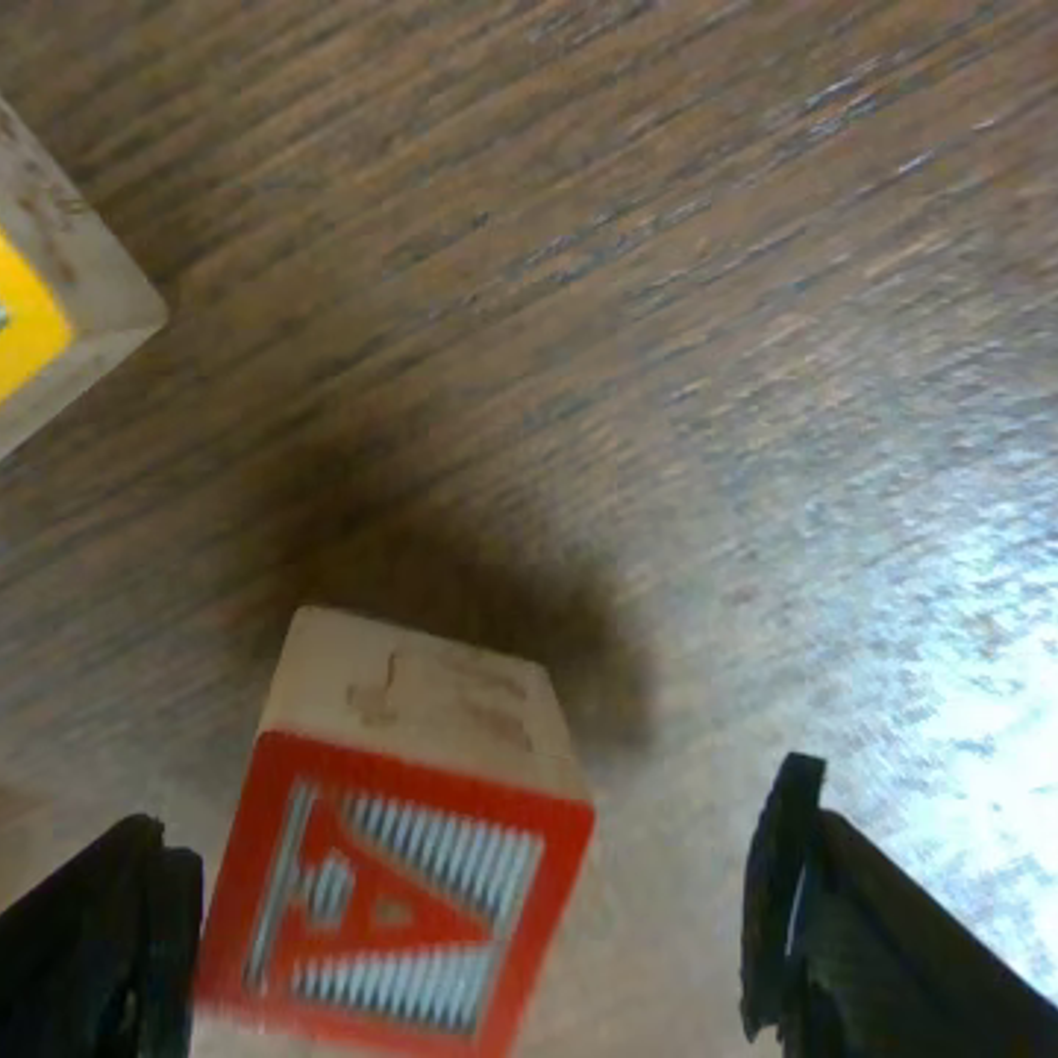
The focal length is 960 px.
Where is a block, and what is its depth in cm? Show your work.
Location: (412, 824)
Edge pixels: (242, 802), (568, 891)
Size in pixels = √((568 − 242)² + (891 − 802)²) = 338 px
Physical size ≈ 2.9 cm
Distance = focal length × physical size / size in pixels = 960 × 2.9 / 338 = 8.2 cm
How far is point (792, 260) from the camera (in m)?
0.100
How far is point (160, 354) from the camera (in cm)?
10.1
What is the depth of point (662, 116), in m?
0.098
